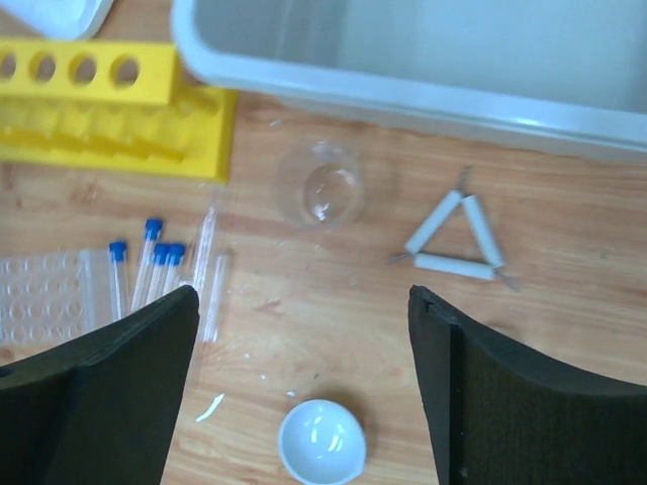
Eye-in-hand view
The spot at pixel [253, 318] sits 35.4cm from the camera.
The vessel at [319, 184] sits 34.4cm from the camera.
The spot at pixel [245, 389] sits 35.5cm from the camera.
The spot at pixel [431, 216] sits 32.0cm from the camera.
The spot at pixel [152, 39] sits 37.3cm from the camera.
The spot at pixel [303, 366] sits 34.6cm from the camera.
